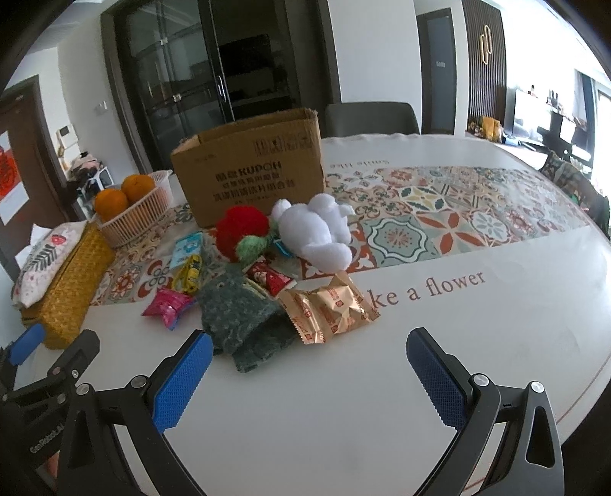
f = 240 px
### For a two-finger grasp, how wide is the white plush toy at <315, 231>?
3.6 in

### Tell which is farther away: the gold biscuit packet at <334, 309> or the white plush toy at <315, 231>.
the white plush toy

